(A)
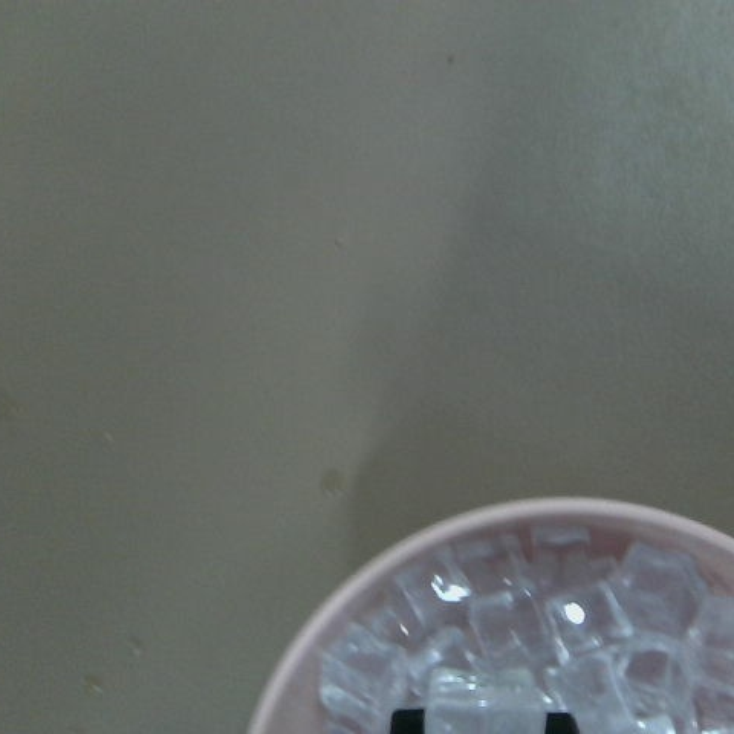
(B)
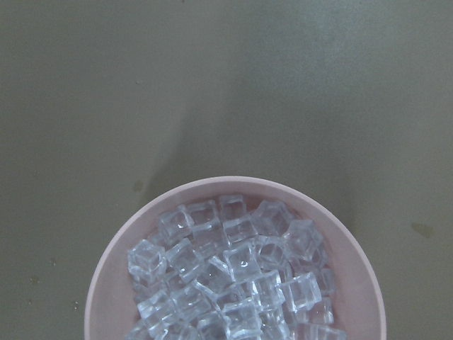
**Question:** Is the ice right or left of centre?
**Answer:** right

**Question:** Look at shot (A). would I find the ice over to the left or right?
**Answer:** right

